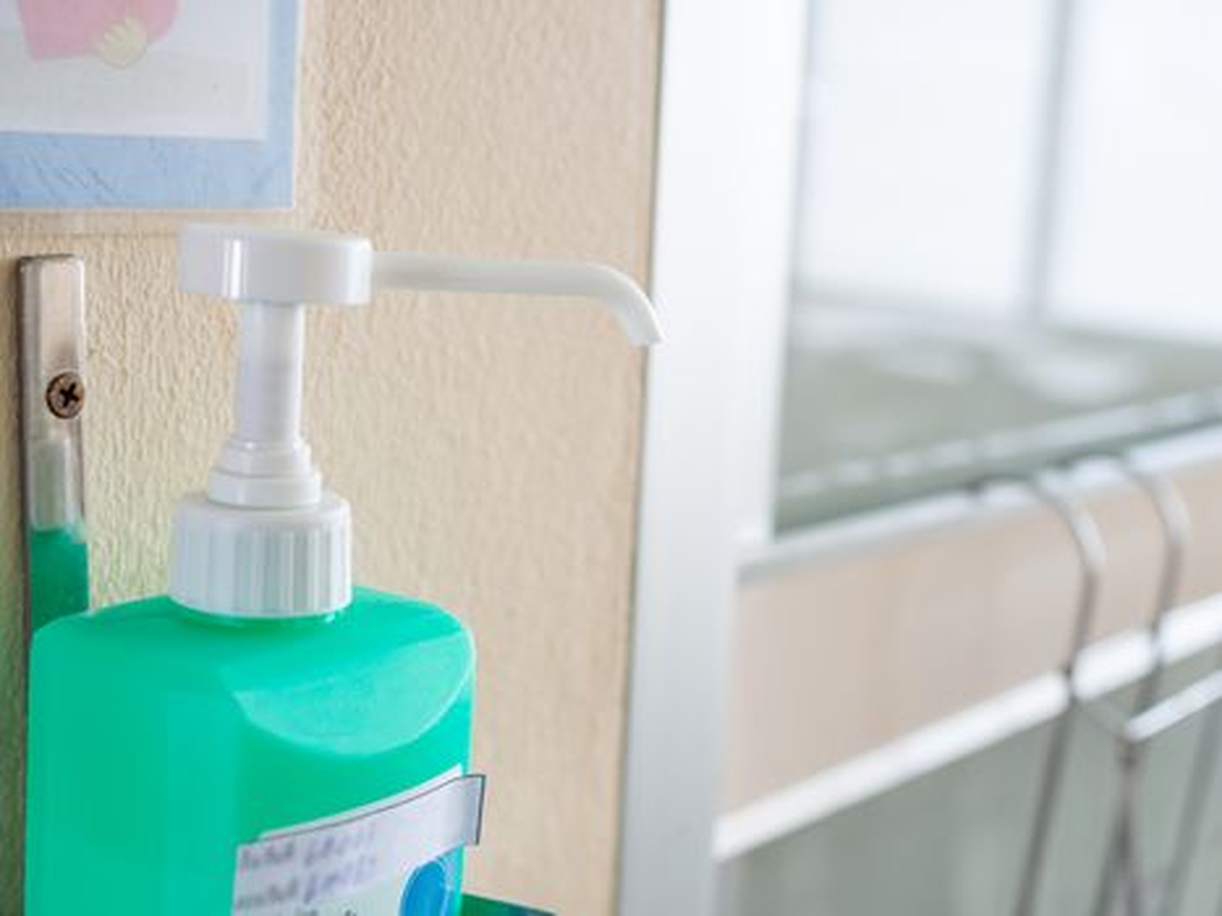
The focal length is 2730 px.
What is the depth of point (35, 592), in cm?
54.9
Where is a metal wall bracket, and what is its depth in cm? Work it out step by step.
Pixel: (53, 435)
Opposite edges: (51, 257), (53, 618)
Size in the image = sqrt((53 - 51)^2 + (618 - 257)^2) = 361 px
Actual size ≈ 7.2 cm
Depth = focal length * actual size / size in the image = 2730 * 7.2 / 361 = 54.4 cm
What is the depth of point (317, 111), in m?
0.591
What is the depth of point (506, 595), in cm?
68.2
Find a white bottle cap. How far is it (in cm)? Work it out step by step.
Pixel: (265, 448)
Opposite edges: (176, 600), (417, 255)
Size in the image = sqrt((417 - 176)^2 + (600 - 255)^2) = 421 px
Actual size ≈ 8.0 cm
Depth = focal length * actual size / size in the image = 2730 * 8.0 / 421 = 51.9 cm
